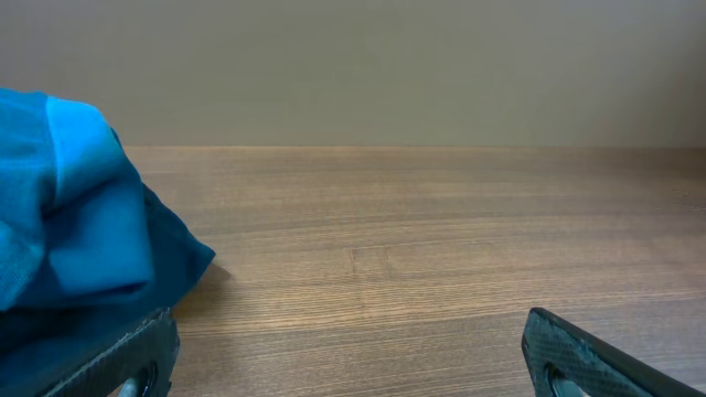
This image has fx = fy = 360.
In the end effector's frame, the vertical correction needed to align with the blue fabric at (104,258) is 5 cm down.
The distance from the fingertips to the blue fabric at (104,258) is 17 cm.
